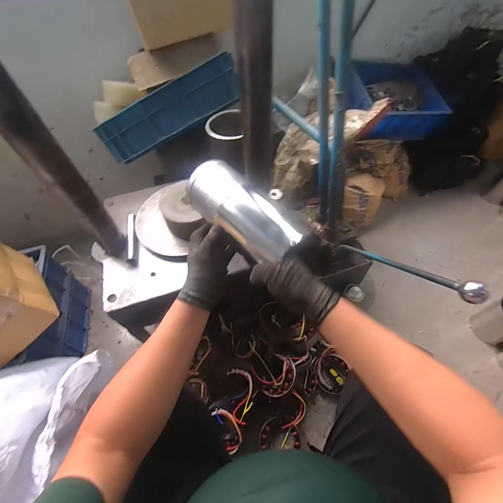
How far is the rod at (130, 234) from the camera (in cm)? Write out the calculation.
Edges: (131, 213), (129, 261)
True size ≈ 12.3 cm
Size in the image = √((131 − 129)² + (261 − 213)²) = 48 px
Focal length ≈ 260 px
Distance = focal length × true size ÷ size in the image = 260 × 12.3 ÷ 48 = 66.6 cm
